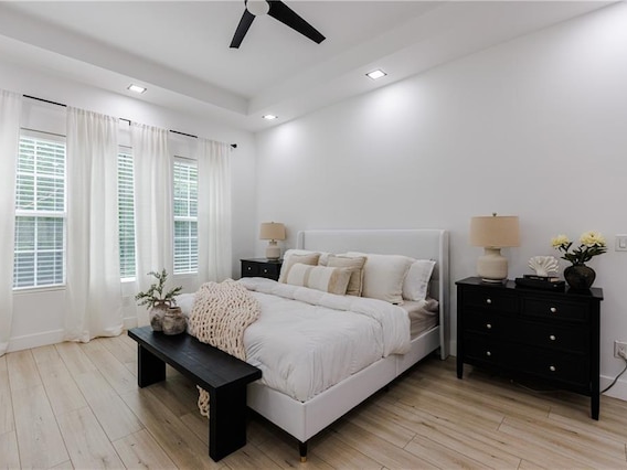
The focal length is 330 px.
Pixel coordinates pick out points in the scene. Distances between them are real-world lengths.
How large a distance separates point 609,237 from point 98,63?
4.71m

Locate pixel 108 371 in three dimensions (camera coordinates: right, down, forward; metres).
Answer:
(-1.76, 1.17, 2.77)

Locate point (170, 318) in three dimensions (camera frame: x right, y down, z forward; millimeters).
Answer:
(-1069, 622, 2414)

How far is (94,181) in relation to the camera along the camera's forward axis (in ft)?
11.8

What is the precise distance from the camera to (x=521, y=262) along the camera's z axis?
284cm

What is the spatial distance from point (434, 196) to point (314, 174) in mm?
1713

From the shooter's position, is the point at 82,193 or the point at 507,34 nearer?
the point at 507,34

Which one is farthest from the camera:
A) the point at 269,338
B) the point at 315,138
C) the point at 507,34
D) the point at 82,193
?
the point at 315,138

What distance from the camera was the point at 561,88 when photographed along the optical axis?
2671 millimetres

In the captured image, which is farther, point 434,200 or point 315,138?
point 315,138

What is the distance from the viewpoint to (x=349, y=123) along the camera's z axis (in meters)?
4.04

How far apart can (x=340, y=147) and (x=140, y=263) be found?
9.41 ft

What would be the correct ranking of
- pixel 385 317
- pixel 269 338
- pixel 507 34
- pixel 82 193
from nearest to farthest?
pixel 269 338, pixel 385 317, pixel 507 34, pixel 82 193

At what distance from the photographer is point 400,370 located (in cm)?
254

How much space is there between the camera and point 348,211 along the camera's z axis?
407 centimetres

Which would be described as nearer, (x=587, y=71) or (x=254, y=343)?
(x=254, y=343)

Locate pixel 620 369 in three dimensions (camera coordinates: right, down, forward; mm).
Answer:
(2239, 978, 2438)

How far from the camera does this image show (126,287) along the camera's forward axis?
3.90m

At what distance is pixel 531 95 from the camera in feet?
9.18

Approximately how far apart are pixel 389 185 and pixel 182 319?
251 centimetres

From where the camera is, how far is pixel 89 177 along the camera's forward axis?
11.7 ft

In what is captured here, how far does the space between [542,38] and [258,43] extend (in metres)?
2.50

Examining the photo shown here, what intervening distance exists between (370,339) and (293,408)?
2.31 feet
